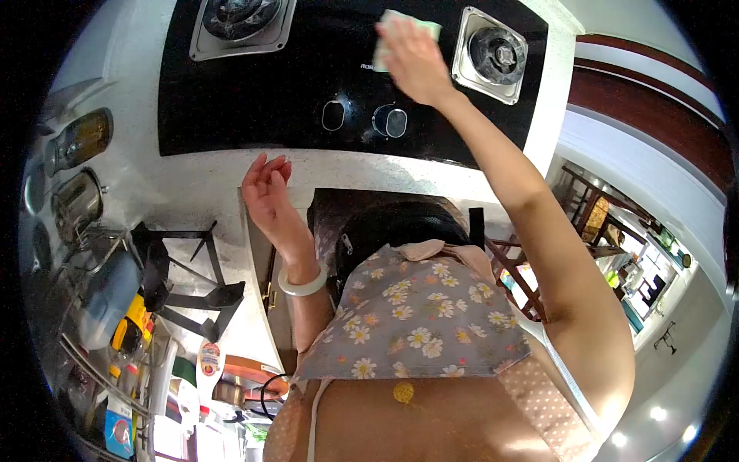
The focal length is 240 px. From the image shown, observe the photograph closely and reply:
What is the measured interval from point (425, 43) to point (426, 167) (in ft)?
0.79

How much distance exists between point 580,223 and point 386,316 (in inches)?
84.54

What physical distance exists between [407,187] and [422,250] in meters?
0.20

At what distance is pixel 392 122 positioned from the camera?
0.35m

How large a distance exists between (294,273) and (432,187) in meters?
0.32

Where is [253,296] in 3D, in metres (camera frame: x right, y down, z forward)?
(-0.316, 0.146, 0.513)

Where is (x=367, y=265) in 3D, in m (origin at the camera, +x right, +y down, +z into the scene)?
(-0.020, 0.040, 0.341)

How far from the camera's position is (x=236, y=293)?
43.4 cm

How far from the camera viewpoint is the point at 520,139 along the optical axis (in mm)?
450

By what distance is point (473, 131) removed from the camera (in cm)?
29.1

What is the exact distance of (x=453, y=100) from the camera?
0.949 feet

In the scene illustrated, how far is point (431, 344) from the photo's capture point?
0.17 m

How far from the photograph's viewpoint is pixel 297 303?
324 millimetres

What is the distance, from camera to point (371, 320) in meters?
0.21

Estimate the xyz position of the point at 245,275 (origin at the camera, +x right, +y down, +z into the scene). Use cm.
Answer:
(-31.2, 8.6, 47.7)

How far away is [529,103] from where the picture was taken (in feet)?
1.29
